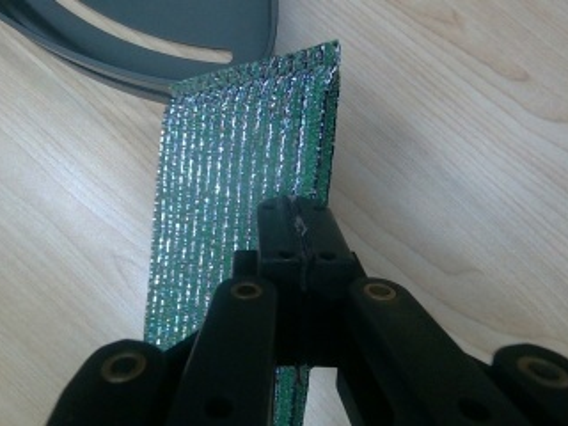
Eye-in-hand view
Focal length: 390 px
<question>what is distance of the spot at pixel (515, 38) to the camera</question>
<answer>The distance between the camera and the spot at pixel (515, 38) comes out to 0.22 m.</answer>
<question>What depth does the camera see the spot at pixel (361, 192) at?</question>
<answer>Along the camera's viewing axis, the spot at pixel (361, 192) is 0.22 m out.</answer>
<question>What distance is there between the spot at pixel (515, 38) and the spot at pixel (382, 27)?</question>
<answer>In the real scene, the spot at pixel (515, 38) and the spot at pixel (382, 27) are separated by 0.07 m, point to point.</answer>
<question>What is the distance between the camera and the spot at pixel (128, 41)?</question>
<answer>Relative to the camera, the spot at pixel (128, 41) sits at a depth of 0.21 m.</answer>
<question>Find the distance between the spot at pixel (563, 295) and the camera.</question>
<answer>The distance between the lens and the spot at pixel (563, 295) is 0.22 m.</answer>
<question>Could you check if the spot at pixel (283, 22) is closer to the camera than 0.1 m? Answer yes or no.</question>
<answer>no</answer>
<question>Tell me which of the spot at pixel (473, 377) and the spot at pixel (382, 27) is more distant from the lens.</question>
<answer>When the spot at pixel (473, 377) and the spot at pixel (382, 27) are compared by camera distance, the farther is the spot at pixel (382, 27).</answer>
